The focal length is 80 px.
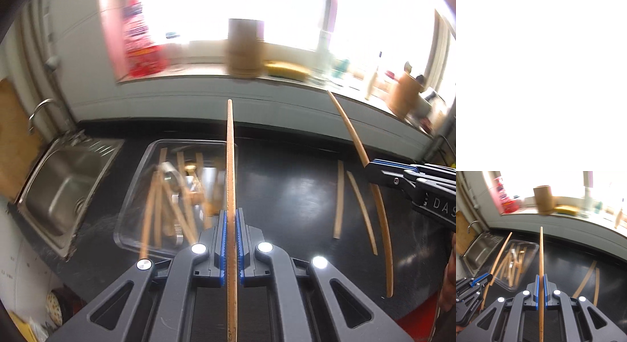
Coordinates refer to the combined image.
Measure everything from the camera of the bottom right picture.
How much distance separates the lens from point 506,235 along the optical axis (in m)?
0.606

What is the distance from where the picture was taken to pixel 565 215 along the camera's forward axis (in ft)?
1.028

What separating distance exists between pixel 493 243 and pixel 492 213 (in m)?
0.260

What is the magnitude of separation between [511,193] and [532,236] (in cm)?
32.8

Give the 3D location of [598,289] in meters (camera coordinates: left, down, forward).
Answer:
(-0.250, 0.145, 0.270)

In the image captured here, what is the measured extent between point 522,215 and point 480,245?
71.4 cm

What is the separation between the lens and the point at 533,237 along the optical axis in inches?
20.39

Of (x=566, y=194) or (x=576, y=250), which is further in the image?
(x=576, y=250)

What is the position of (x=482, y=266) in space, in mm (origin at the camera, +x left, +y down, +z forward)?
(415, 68, 460)

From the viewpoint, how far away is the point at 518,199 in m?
0.364

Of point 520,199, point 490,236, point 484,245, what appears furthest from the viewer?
point 484,245

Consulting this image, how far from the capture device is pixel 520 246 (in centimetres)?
47.7

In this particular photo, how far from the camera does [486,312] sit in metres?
0.042

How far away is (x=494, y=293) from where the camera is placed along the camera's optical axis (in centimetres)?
33.9

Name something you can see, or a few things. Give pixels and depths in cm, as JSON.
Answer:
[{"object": "tray", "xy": [533, 255], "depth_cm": 39.5}]

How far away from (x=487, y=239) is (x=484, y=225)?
24.7cm

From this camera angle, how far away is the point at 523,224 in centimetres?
48.3
